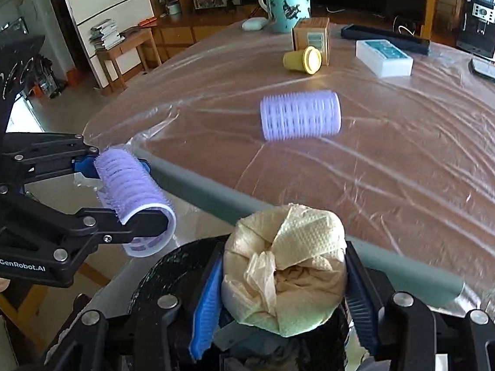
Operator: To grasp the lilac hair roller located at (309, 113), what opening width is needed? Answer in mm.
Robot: 42
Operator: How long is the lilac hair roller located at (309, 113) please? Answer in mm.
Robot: 69
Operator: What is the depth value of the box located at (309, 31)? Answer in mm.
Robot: 310
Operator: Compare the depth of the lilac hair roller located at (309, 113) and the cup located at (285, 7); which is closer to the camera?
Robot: lilac hair roller
